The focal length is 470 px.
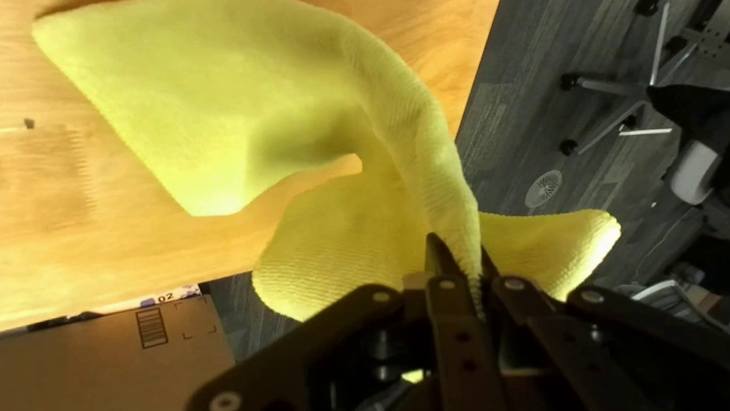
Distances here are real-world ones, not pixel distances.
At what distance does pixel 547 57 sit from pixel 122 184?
1.775 metres

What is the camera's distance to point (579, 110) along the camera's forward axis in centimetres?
206.0

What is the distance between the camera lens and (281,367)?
0.310ft

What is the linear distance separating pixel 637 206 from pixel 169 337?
10.029 feet

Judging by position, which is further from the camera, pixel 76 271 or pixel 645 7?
pixel 645 7

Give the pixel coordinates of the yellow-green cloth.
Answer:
(263, 82)

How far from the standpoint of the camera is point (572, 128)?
2.124 meters

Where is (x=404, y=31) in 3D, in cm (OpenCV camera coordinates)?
(2.6, -11.7, 31.4)

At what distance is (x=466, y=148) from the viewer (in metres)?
1.866

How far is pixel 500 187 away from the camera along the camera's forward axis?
2147mm

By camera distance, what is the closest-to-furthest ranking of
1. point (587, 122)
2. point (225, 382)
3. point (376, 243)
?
point (225, 382), point (376, 243), point (587, 122)

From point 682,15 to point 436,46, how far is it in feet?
7.263

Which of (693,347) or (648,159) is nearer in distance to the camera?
(693,347)

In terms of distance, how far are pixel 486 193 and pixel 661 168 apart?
1436 millimetres

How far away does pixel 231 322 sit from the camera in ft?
5.669

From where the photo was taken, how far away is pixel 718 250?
12.716 feet

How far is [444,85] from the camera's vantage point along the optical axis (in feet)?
1.182

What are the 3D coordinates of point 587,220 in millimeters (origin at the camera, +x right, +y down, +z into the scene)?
(82, 5, 173)
